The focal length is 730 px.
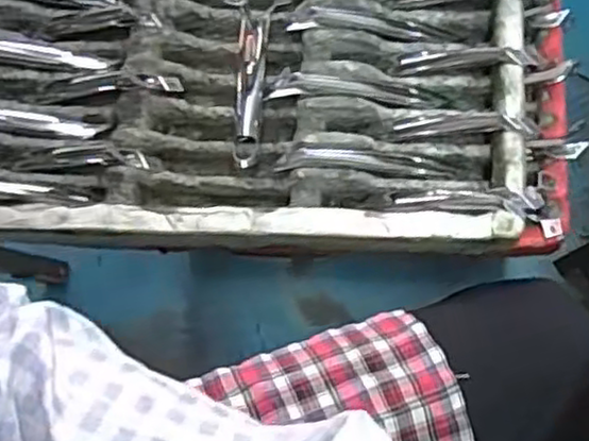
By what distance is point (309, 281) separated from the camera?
119.8 cm

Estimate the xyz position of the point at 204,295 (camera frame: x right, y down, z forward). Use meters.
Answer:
(-0.140, 0.119, 1.260)

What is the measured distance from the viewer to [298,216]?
629 mm

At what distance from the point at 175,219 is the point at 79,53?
213 millimetres

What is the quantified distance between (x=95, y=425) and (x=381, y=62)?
0.411m

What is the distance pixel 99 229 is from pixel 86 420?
0.280 metres

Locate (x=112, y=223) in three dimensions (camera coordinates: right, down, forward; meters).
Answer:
(-0.151, 0.000, 0.659)

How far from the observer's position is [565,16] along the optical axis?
2.389ft

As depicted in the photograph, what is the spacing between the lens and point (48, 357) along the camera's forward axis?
16.24 inches

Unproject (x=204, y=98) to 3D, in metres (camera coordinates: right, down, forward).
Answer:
(-0.085, -0.121, 0.729)

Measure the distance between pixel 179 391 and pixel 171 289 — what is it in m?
0.850

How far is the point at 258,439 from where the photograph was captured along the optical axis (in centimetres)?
41.7

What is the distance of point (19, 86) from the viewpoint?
74.1cm

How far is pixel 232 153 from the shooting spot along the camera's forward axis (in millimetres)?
693

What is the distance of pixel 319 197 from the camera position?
662mm

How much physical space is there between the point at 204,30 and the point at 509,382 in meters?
0.443

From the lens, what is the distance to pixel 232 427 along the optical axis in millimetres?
419
